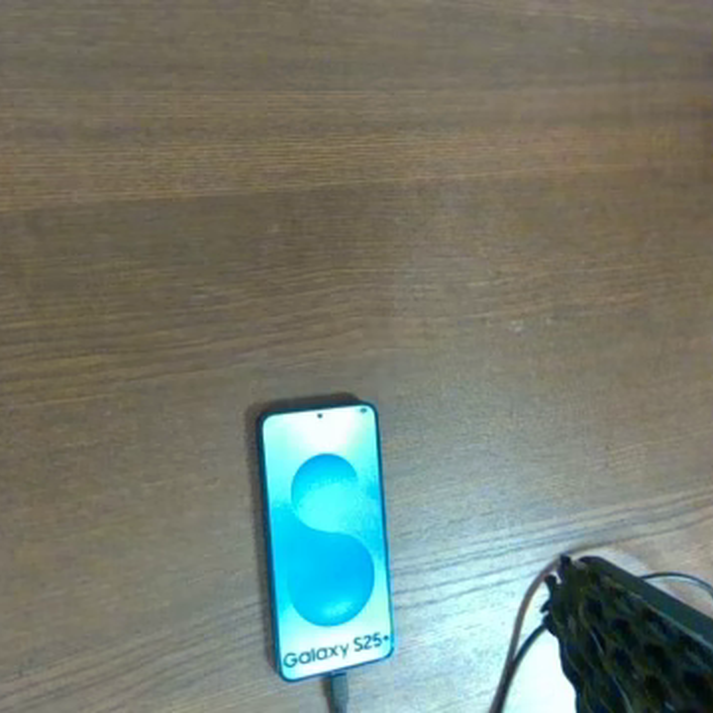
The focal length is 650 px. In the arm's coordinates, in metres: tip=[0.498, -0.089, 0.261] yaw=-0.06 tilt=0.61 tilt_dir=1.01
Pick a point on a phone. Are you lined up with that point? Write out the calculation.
Phone: at (317, 442)
Going straight down, the gripper lands at: (108, 452)
Error right in the picture ≈ 0.118 m
Error up in the picture ≈ 0.004 m
Picture right, in the arm's axes = (cos(yaw), sin(yaw)) = (cos(-0.06), sin(-0.06)) = (0.998, -0.060)
Picture up, in the arm's axes = (-sin(yaw), cos(yaw)) = (0.060, 0.998)
Move = error right × picture right + error up × picture up = 0.118 × (0.998, -0.060) + 0.004 × (0.060, 0.998) = (0.118, -0.003) m
Goal = tip + move = (0.498, -0.089) + (0.118, -0.003) = (0.616, -0.092) m
Distance to move = √(0.118² + (-0.003)²) = 0.118 m
Lined up (within 0.02 m)? 0.118 ≥ 0.02, so no
